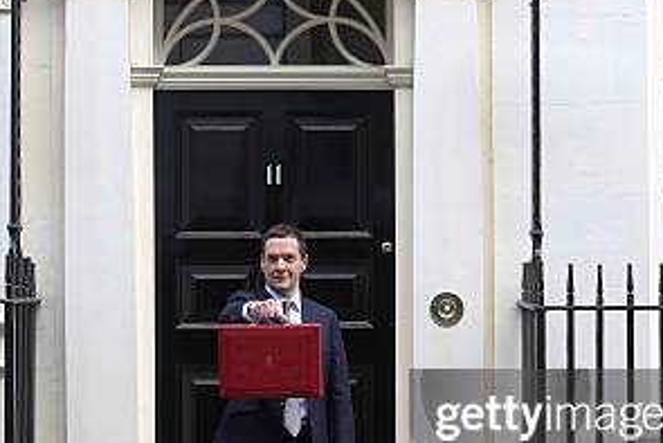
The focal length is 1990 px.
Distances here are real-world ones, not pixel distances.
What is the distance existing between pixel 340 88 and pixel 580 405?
1904mm

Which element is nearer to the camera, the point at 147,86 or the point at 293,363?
the point at 293,363

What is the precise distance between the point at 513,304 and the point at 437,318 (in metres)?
0.37

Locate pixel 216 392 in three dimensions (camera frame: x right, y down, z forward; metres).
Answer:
(-0.55, 0.82, 9.59)

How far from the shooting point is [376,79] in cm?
961

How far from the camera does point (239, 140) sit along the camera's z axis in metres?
9.63

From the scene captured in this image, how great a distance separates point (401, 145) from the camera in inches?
377

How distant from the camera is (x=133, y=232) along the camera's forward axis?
9.46m

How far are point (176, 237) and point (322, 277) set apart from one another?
73cm

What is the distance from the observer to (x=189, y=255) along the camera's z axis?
9604 millimetres

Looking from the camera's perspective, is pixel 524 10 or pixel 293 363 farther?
pixel 524 10

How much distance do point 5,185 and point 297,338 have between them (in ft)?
8.44

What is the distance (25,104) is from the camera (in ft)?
31.2

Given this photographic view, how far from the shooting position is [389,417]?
31.5 feet

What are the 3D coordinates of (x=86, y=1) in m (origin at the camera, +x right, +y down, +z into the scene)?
(-1.16, -1.05, 9.47)

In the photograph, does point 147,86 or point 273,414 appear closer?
point 273,414

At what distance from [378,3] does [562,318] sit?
1.78 m

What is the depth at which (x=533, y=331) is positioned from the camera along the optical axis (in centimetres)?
901

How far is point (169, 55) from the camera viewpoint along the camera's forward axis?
9.72 meters

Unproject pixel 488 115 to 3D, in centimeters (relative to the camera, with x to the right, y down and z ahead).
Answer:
(75, -50, 953)

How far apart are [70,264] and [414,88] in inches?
72.0
